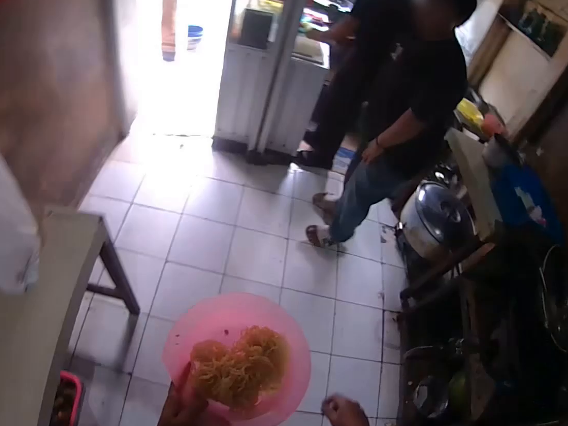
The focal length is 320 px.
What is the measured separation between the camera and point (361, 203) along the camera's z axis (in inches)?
56.23

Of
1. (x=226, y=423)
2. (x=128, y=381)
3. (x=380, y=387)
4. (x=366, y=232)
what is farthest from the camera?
(x=366, y=232)

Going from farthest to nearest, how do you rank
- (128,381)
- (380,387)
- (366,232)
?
(366,232), (380,387), (128,381)

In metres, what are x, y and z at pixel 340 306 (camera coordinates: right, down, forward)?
(0.298, 0.468, 1.553)

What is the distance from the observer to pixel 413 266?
1.731 meters

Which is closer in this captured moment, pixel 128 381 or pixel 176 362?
pixel 176 362

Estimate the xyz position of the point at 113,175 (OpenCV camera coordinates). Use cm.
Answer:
(-101.6, -25.6, 171.6)

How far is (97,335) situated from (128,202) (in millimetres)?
768

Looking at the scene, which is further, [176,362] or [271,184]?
[271,184]

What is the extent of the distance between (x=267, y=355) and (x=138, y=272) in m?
1.147

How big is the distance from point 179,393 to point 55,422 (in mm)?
765

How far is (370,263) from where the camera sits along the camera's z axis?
5.768 ft

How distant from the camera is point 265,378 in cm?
41.9

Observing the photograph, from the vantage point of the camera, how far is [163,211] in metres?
1.629

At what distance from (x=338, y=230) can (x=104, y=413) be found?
1433 millimetres

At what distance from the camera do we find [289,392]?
42.1 centimetres

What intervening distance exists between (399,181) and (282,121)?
74.0 centimetres

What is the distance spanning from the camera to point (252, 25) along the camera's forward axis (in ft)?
4.504

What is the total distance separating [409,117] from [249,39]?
2.962 feet

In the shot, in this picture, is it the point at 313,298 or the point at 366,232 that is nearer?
the point at 313,298

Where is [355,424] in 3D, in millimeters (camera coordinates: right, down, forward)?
(146, 371, 470)

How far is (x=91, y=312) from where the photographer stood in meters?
1.199

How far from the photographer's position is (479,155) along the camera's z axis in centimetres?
153.3
